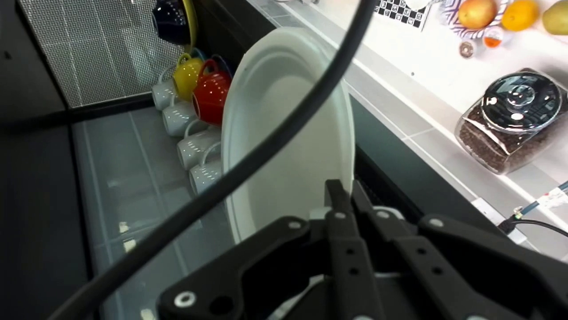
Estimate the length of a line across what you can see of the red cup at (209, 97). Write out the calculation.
Real size ≈ 10.7 cm
Opposite edges: (204, 121), (219, 56)
Size in pixels = √((219 - 204)² + (121 - 56)²) = 67 px
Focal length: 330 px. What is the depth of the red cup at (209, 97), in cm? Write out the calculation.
Depth = focal length × real size / size in pixels = 330 × 10.7 / 67 = 52.7 cm
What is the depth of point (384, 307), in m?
0.082
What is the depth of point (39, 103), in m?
0.544
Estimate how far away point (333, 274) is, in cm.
8.8
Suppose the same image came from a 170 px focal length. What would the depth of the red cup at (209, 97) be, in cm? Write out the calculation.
Depth = focal length × real size / size in pixels = 170 × 10.7 / 67 = 27.1 cm
